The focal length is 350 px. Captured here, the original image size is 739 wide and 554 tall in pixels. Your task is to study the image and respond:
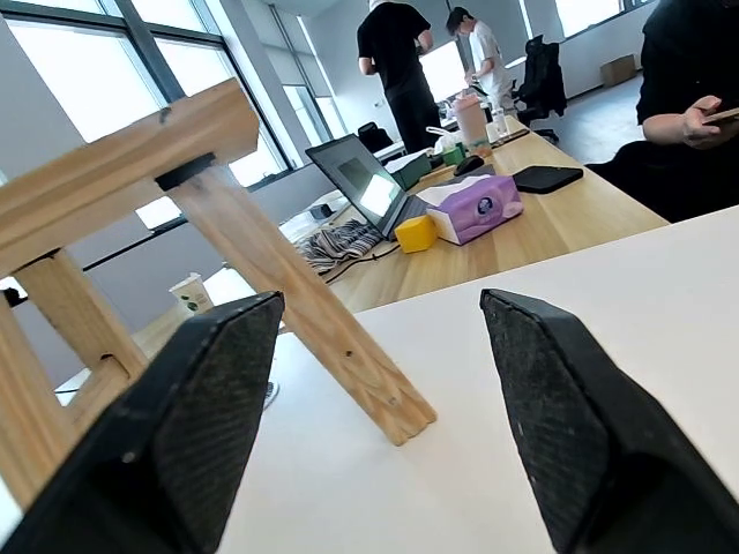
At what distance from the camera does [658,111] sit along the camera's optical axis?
843 mm

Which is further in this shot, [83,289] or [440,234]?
[440,234]

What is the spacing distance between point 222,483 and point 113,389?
0.794 ft

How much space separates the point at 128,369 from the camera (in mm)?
269

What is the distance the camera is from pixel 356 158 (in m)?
0.942

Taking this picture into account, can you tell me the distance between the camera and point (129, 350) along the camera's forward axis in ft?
0.887

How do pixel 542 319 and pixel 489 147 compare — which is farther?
pixel 489 147

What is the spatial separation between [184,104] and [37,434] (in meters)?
0.172

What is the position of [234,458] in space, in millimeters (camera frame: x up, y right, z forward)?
(-36, -30, 74)

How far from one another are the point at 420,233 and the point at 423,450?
441mm

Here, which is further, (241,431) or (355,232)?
(355,232)

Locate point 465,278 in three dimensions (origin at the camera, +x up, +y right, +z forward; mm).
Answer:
(9, 113, 455)

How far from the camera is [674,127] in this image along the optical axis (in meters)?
0.777

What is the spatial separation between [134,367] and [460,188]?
51.1 centimetres

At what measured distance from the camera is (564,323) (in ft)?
0.228

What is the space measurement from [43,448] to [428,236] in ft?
1.794

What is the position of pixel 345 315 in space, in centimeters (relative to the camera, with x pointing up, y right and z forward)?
(-1.9, -2.1, 21.7)

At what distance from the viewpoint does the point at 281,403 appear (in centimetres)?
34.4

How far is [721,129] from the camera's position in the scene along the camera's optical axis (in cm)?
70.6

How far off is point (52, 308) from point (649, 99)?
1.180 metres

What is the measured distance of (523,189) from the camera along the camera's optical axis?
2.188 feet

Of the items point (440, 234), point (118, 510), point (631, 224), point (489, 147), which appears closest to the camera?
point (118, 510)

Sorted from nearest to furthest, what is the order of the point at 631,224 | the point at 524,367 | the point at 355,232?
the point at 524,367 → the point at 631,224 → the point at 355,232
